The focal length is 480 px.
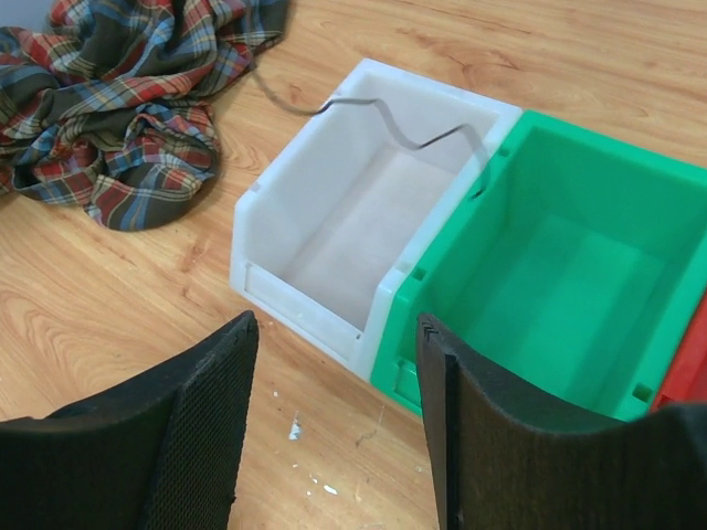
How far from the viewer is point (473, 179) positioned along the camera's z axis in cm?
26.6

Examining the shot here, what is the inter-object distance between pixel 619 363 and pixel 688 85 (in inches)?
9.44

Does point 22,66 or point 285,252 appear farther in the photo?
point 22,66

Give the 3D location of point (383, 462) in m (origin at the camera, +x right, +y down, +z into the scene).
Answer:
(0.018, 0.118, 0.284)

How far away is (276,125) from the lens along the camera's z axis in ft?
1.424

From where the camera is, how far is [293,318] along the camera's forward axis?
29.9 cm

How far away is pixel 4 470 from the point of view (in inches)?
1.83

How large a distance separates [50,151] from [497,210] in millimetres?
386

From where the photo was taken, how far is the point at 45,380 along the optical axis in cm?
36.4

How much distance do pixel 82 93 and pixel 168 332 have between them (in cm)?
22.1

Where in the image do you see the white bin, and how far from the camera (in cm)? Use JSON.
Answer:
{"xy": [307, 304], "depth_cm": 29.1}

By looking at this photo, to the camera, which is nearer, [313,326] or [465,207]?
[465,207]

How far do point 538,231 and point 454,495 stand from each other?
10.42 inches

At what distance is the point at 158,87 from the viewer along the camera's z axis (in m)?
0.404

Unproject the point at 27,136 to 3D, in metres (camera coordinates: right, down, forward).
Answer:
(-0.290, -0.114, 0.419)

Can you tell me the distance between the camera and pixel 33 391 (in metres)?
0.362

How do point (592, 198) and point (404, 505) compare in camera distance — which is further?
point (592, 198)

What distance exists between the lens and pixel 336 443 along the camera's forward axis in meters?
0.295
